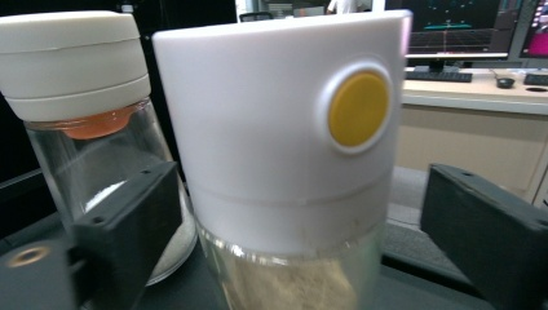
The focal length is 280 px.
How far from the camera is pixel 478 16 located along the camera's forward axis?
2.378 metres

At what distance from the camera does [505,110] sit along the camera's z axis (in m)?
1.180

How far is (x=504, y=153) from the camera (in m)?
1.248

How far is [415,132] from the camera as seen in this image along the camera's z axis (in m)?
1.404

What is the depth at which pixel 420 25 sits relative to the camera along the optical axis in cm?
262.3

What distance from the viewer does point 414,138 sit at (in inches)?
55.89

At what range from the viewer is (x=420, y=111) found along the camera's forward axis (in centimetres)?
134.7

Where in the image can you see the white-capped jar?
(284, 149)

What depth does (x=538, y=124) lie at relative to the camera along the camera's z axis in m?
1.147
